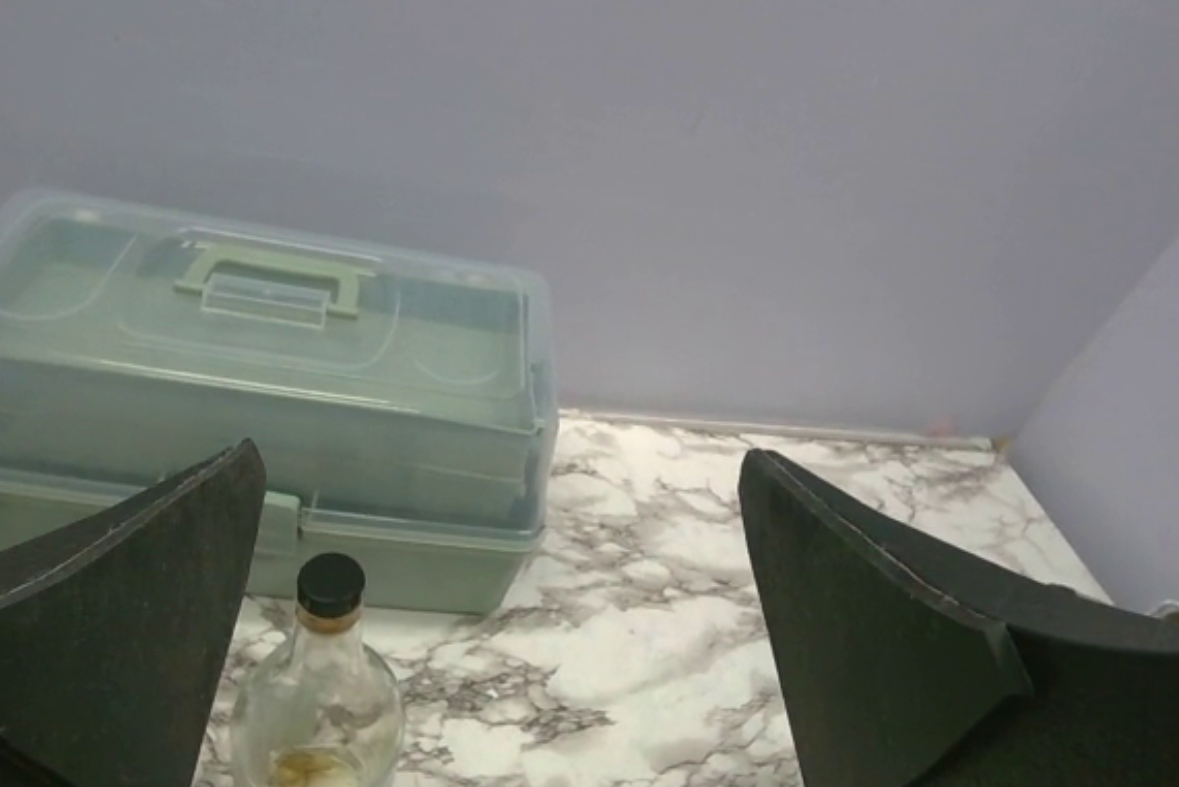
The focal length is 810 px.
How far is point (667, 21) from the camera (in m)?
0.62
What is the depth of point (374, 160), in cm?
66.2
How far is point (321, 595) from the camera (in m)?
0.34
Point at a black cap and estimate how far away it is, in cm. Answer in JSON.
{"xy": [331, 583], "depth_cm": 34.1}
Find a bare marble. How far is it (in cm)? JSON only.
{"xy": [606, 715], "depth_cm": 59.7}
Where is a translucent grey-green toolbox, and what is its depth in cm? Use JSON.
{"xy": [98, 343], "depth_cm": 48.2}
